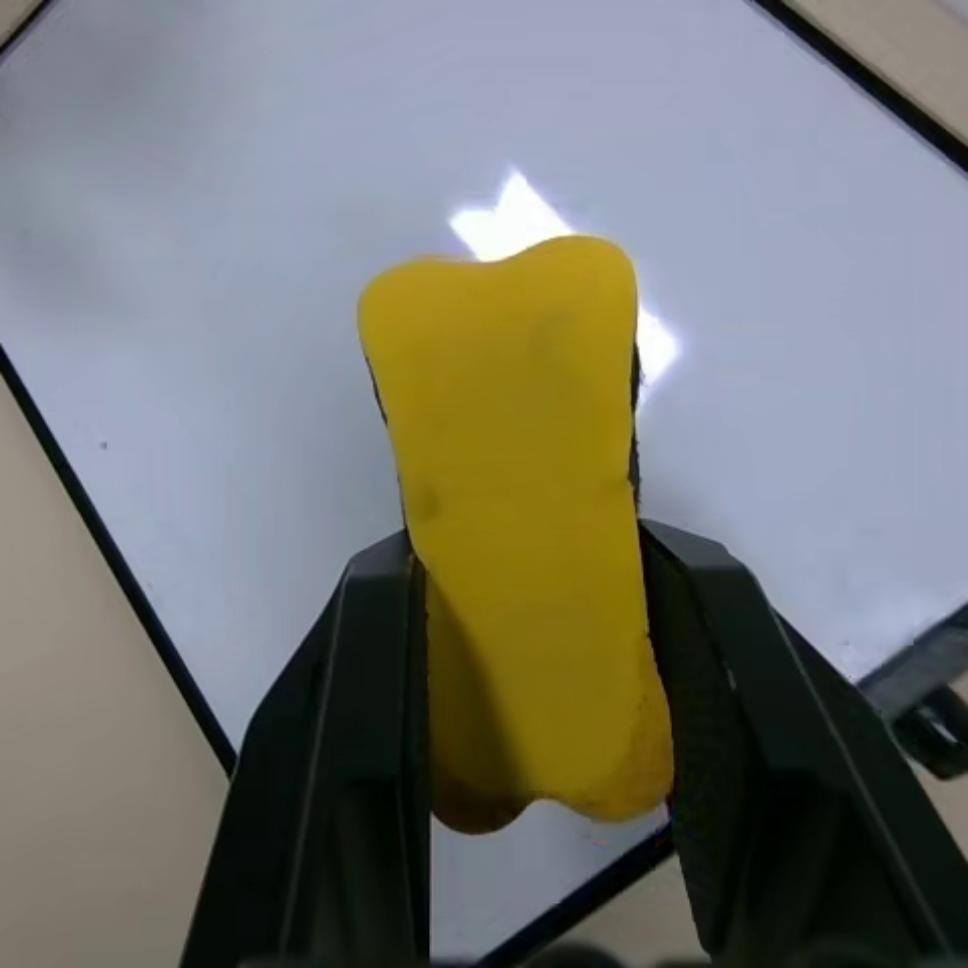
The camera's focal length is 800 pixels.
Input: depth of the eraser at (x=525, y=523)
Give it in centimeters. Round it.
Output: 9 centimeters or so.
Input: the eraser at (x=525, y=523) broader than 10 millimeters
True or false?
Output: True.
